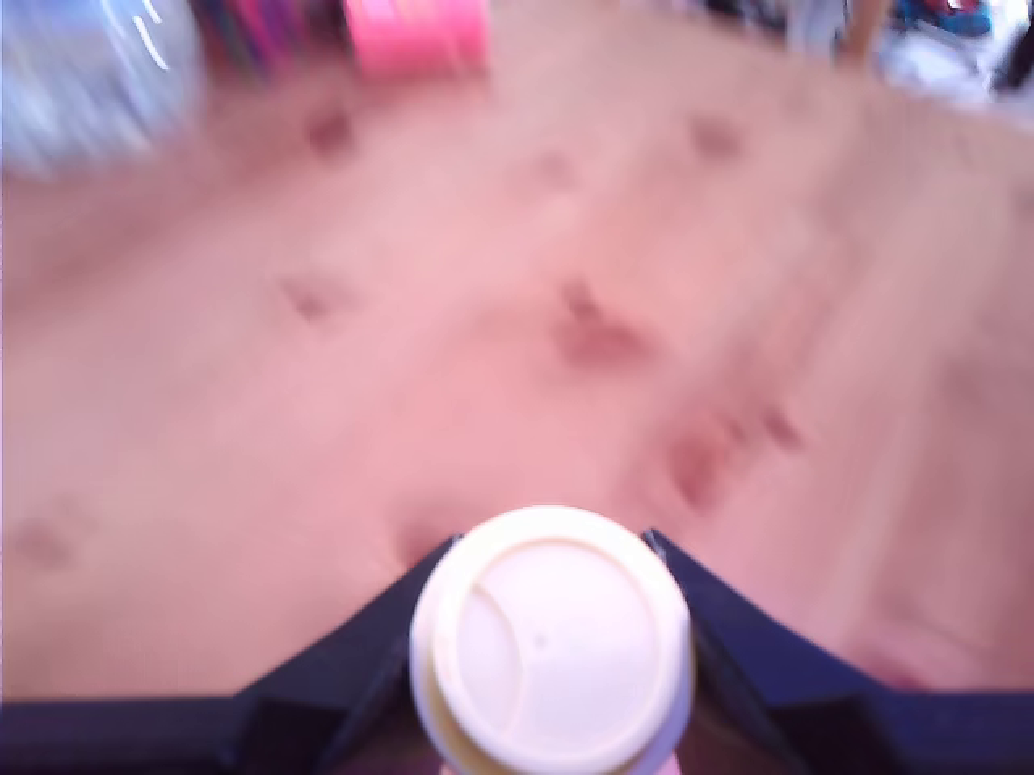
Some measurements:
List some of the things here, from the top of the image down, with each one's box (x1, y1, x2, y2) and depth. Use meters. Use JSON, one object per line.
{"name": "clear plastic bottle", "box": [0, 0, 204, 176], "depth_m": 0.388}
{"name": "pink box", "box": [344, 0, 488, 74], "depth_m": 0.471}

